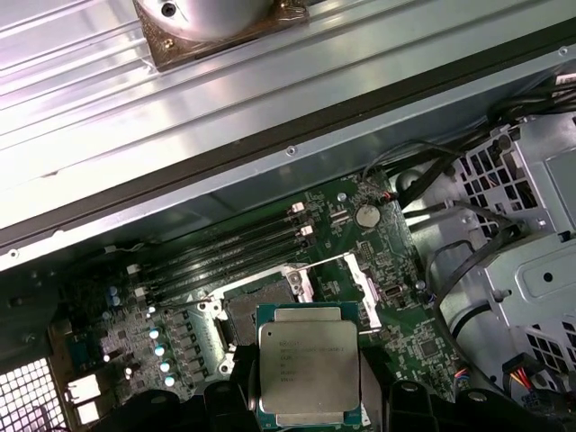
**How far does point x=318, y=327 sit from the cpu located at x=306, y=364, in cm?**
Approximately 1.6 centimeters

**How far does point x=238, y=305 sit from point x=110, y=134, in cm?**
Approximately 20.3 centimeters

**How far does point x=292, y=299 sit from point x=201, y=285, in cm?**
Approximately 7.9 centimeters

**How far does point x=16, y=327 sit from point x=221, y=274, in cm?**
Approximately 14.5 centimeters

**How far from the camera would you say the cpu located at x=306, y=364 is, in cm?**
Approximately 14.9 centimeters

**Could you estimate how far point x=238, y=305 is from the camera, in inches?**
Approximately 12.0 inches

